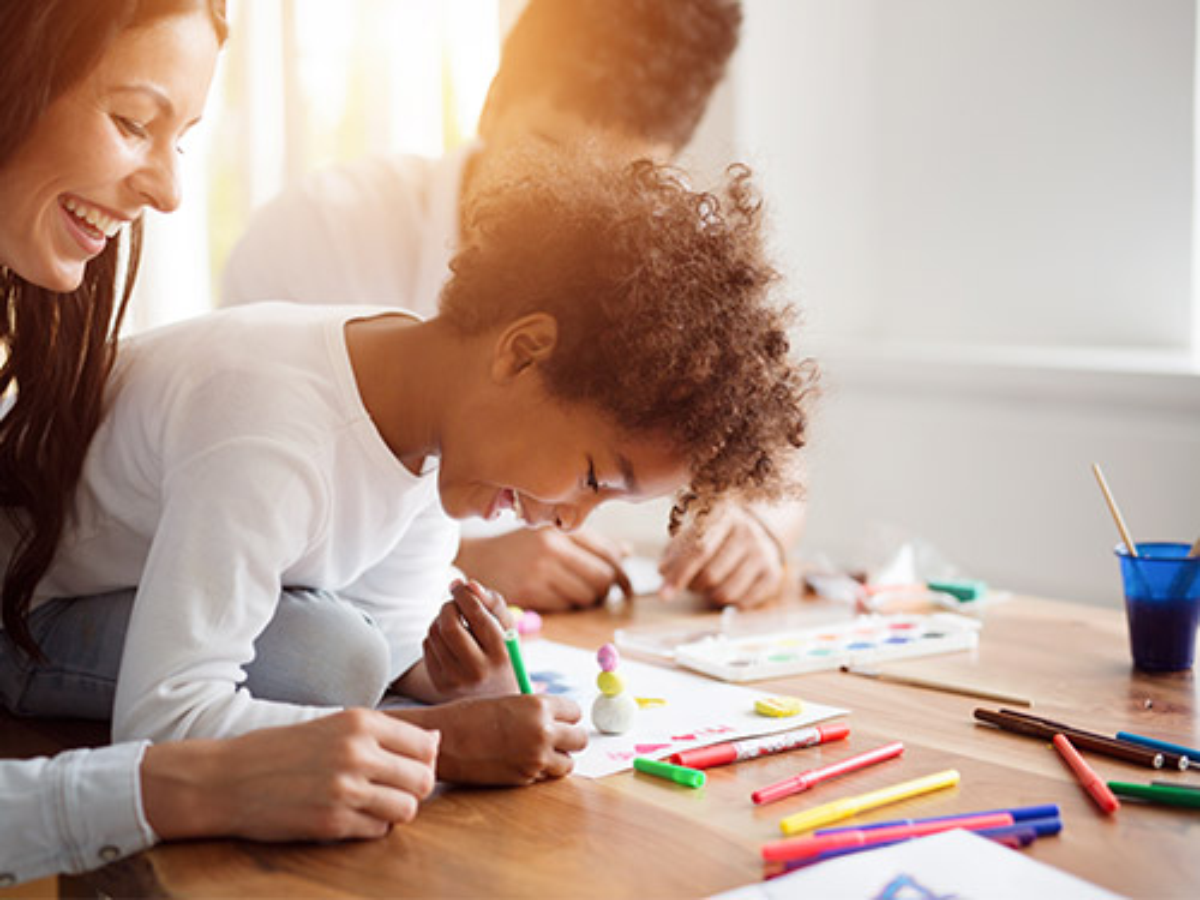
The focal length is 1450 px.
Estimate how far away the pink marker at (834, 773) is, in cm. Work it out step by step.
Edges: (751, 801), (903, 745)
True size parallel to the image plane: about 11.8 cm
Apparent size = sqrt((903 - 751)^2 + (801 - 745)^2) = 162 px
Distance = focal length * true size / apparent size = 1450 * 11.8 / 162 = 105.6 cm
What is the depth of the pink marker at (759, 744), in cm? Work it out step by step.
Edges: (674, 763), (849, 729)
True size parallel to the image plane: about 13.8 cm
Apparent size = sqrt((849 - 674)^2 + (763 - 729)^2) = 178 px
Distance = focal length * true size / apparent size = 1450 * 13.8 / 178 = 112.4 cm
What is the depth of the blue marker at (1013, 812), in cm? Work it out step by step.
Edges: (814, 834), (1060, 810)
True size parallel to the image plane: about 16.5 cm
Apparent size = sqrt((1060 - 814)^2 + (834 - 810)^2) = 247 px
Distance = focal length * true size / apparent size = 1450 * 16.5 / 247 = 96.9 cm
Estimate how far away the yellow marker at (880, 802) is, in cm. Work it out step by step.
Edges: (779, 829), (959, 774)
True size parallel to the image plane: about 12.9 cm
Apparent size = sqrt((959 - 779)^2 + (829 - 774)^2) = 188 px
Distance = focal length * true size / apparent size = 1450 * 12.9 / 188 = 99.5 cm
